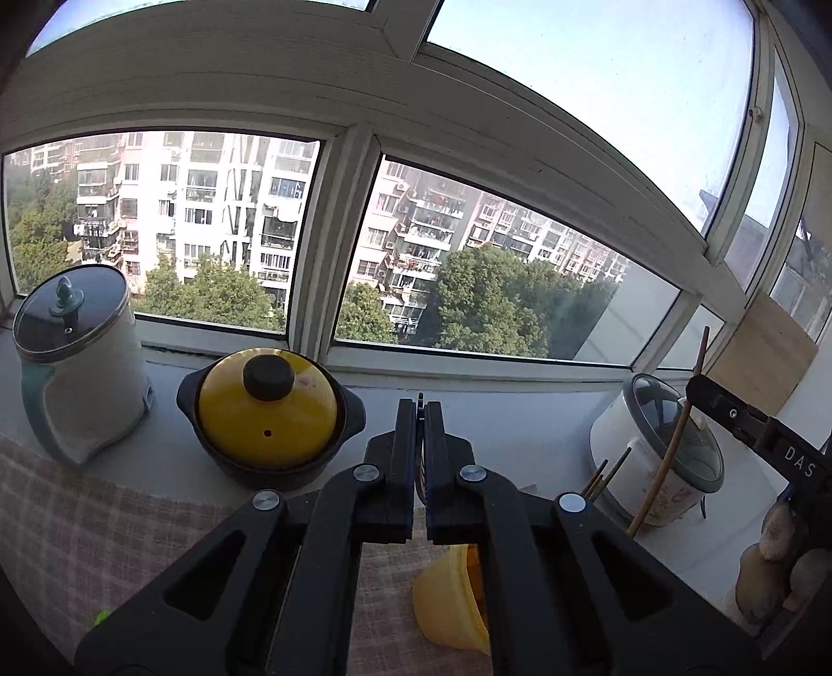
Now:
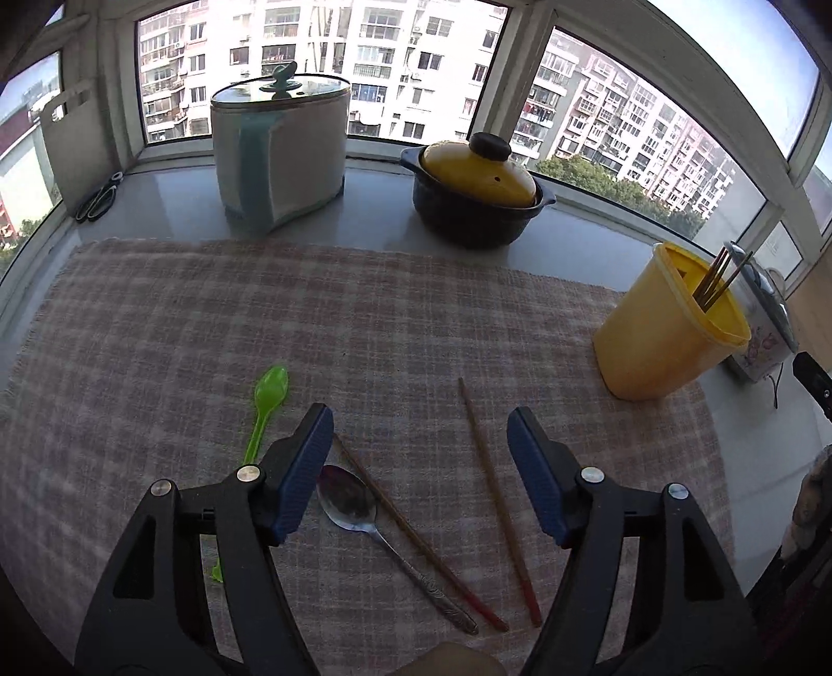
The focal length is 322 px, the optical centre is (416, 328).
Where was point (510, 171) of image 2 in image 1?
[289, 411]
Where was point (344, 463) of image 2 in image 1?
out of view
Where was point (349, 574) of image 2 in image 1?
out of view
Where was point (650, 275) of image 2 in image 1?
[449, 574]
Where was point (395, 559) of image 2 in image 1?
out of view
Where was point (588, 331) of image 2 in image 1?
[407, 576]
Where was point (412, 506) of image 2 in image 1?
out of view
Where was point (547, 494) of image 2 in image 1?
on the gripper
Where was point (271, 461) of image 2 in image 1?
on the gripper
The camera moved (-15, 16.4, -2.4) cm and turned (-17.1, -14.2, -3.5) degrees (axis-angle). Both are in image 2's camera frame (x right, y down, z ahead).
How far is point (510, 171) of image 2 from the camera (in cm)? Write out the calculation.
In image 1: (289, 411)
Lens distortion: too large to triangulate
Depth ~ 32.4 cm
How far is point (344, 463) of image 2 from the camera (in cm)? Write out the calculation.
In image 1: out of view, so can't triangulate
Depth ~ 20.7 cm
